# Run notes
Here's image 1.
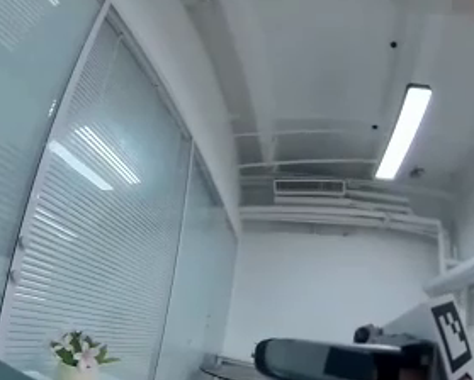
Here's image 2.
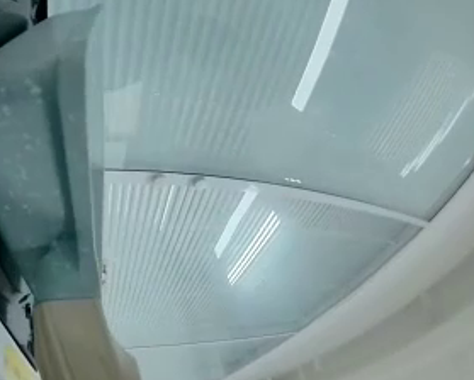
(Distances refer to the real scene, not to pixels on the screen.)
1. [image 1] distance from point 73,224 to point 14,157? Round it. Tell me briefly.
I'd say 31 centimetres.
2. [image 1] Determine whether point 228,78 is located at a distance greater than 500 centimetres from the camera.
No
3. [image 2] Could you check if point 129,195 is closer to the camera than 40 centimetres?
No
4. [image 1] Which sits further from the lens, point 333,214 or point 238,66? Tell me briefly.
I'd go with point 333,214.
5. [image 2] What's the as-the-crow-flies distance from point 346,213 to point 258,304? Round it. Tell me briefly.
The distance is about 62 centimetres.
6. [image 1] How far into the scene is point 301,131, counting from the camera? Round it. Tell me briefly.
I'd say 343 centimetres.
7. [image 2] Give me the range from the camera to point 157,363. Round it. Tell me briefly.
Point 157,363 sits about 149 centimetres away.
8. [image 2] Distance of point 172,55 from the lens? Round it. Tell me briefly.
47 centimetres.
